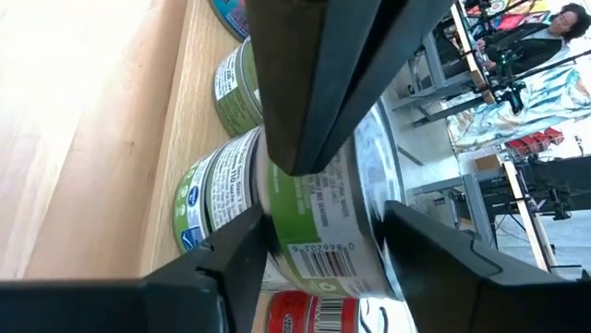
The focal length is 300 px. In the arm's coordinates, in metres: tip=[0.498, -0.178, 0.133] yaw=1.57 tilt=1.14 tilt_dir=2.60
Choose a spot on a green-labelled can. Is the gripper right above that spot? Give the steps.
Green-labelled can: at (319, 227)
Going straight down, the gripper lands at: (322, 216)
Gap right in the picture ~ -0.012 m
Gap up in the picture ~ -0.009 m
Picture right, in the arm's axes = (cos(yaw), sin(yaw)) = (cos(1.57), sin(1.57)) = (0.001, 1.000)
Picture up, in the arm's axes = (-sin(yaw), cos(yaw)) = (-1.000, 0.001)
Move = gap right * picture right + gap up * picture up = -0.012 * (0.001, 1.000) + (-0.009) * (-1.000, 0.001) = (0.009, -0.012) m
Goal = tip + move = (0.498, -0.178) + (0.009, -0.012) = (0.507, -0.190) m
Length of the move = sqrt(0.009**2 + (-0.012)**2) = 0.015 m
Lined up (within 0.02 m)? 0.015 < 0.02, so yes
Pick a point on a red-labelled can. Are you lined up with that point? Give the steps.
Red-labelled can: at (314, 310)
Going straight down, the gripper lands at: (322, 216)
Gap right in the picture ~ 0.053 m (measured in the arm's xy plane; from this camera angle, the point appears left of the landing spot)
Gap up in the picture ~ -0.026 m
Picture right, in the arm's axes = (cos(yaw), sin(yaw)) = (cos(1.57), sin(1.57)) = (0.001, 1.000)
Picture up, in the arm's axes = (-sin(yaw), cos(yaw)) = (-1.000, 0.001)
Move = gap right * picture right + gap up * picture up = 0.053 * (0.001, 1.000) + (-0.026) * (-1.000, 0.001) = (0.026, 0.053) m
Goal = tip + move = (0.498, -0.178) + (0.026, 0.053) = (0.524, -0.125) m
Length of the move = sqrt(0.026**2 + 0.053**2) = 0.059 m
Lined up (within 0.02 m)? 0.059 >= 0.02, so no
